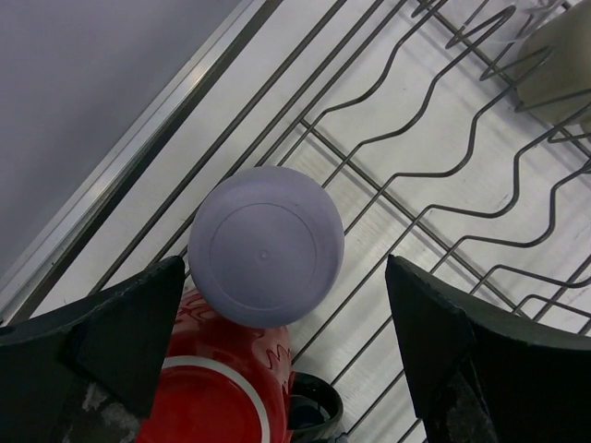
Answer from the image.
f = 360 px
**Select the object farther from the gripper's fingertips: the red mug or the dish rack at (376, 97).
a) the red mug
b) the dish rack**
b)

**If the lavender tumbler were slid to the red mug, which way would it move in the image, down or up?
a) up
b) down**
b)

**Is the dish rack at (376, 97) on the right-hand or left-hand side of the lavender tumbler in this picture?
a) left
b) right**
b)

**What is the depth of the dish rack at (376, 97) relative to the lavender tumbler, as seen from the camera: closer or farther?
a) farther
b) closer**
a)

